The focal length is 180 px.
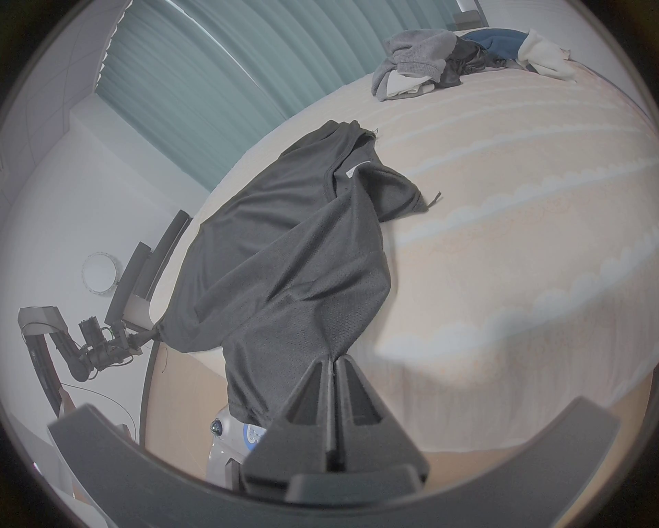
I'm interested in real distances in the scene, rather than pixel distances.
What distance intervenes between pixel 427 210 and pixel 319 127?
45.9 centimetres

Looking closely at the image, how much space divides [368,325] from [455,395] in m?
0.063

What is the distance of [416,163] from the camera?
0.156 m

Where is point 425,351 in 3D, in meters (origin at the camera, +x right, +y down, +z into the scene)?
(0.052, 0.047, 0.084)

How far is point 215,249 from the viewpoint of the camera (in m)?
0.325

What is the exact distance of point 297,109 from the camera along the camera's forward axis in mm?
1238

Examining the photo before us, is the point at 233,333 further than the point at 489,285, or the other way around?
the point at 233,333

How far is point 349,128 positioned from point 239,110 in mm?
1806

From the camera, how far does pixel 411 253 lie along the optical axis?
11.6 cm

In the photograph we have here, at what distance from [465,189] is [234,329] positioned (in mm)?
252

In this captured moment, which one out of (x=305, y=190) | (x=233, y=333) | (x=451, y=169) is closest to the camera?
(x=451, y=169)

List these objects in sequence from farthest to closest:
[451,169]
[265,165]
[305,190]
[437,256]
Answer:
[265,165] → [305,190] → [451,169] → [437,256]

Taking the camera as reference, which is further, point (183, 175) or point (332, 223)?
point (183, 175)

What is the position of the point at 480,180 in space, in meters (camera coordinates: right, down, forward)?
(0.122, -0.067, 0.107)

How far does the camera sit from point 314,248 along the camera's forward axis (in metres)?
0.148

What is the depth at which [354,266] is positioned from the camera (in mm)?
116

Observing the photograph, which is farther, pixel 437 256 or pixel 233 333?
pixel 233 333

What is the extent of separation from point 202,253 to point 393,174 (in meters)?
0.429

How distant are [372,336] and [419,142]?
0.698 feet

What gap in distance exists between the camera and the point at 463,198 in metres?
0.111

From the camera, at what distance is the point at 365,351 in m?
0.100

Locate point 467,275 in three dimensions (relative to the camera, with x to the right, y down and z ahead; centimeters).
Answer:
(8.1, 0.7, 8.8)

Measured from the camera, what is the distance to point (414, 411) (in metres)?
0.072
